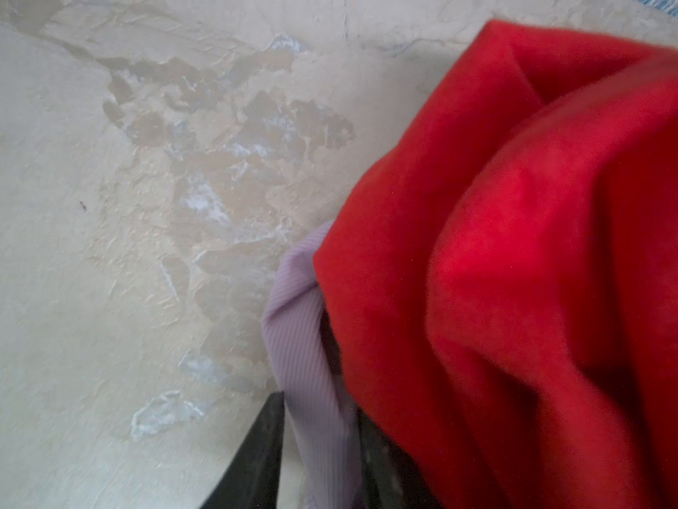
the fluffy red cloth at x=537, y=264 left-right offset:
right by 4.2 centimeters
